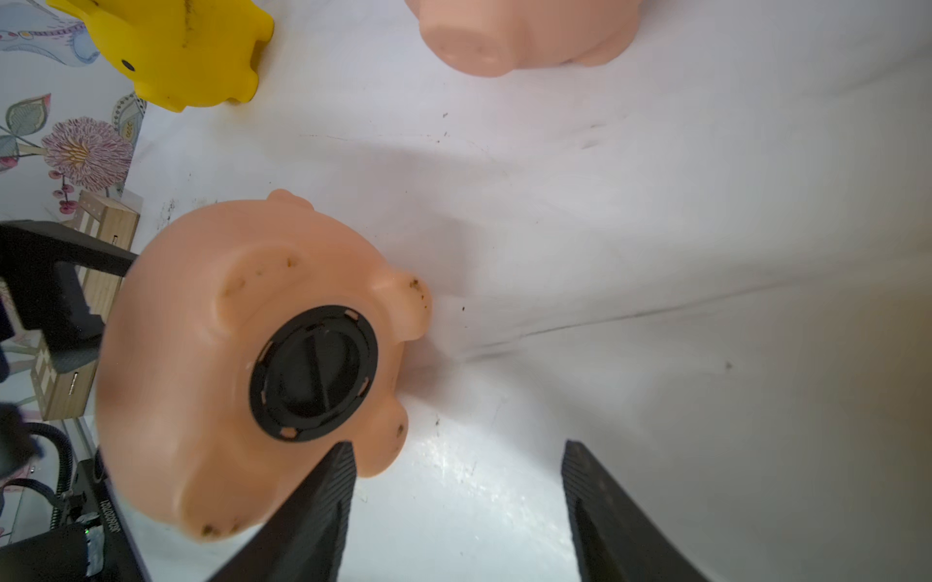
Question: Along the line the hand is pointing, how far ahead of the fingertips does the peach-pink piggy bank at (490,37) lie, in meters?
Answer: 0.056 m

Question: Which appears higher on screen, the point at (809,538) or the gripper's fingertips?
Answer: the gripper's fingertips

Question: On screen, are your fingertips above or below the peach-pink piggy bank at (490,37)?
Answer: below

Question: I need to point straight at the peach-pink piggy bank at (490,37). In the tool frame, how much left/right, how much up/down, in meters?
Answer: 0.010 m to the right, 0.105 m up

